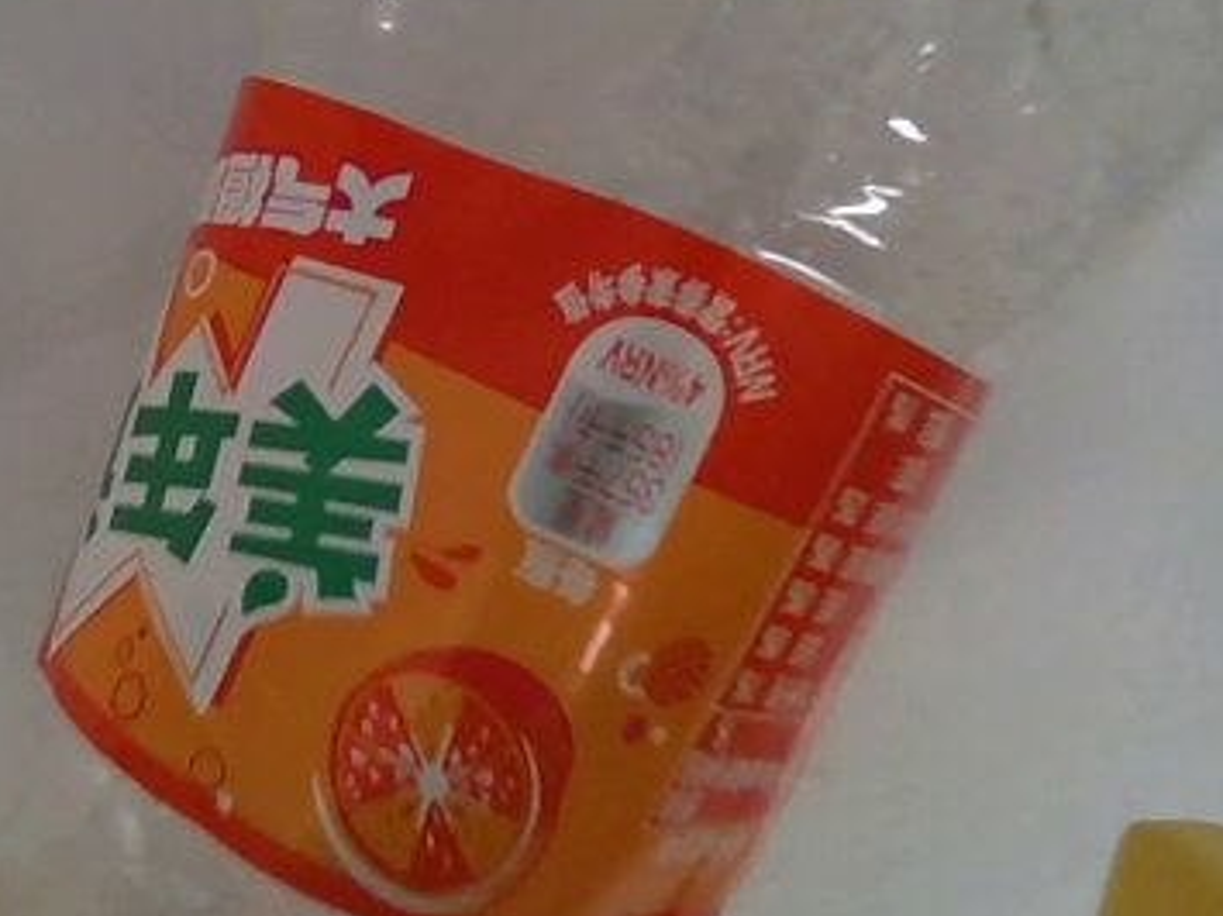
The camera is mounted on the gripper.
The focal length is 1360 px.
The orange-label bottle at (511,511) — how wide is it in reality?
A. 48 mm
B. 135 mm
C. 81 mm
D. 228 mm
A
